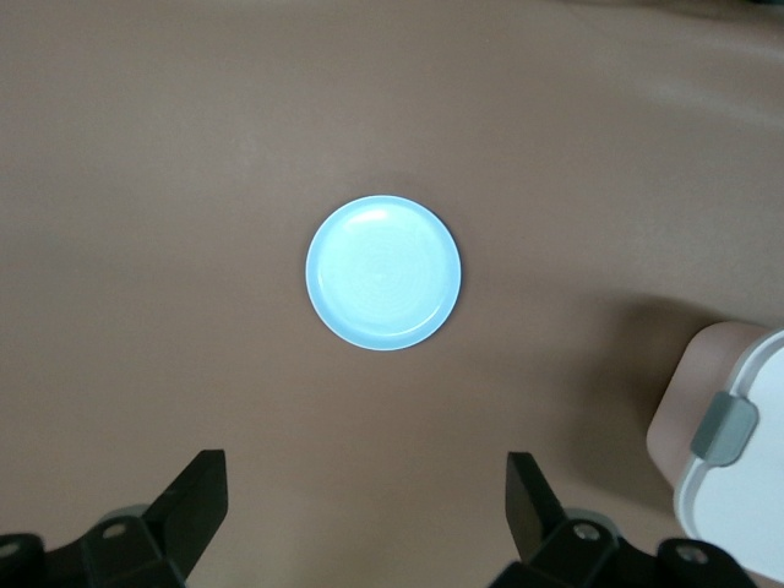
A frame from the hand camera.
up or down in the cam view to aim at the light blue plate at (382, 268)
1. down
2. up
2.

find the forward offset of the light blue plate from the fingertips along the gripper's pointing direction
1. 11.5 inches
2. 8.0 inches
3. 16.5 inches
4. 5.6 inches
3.

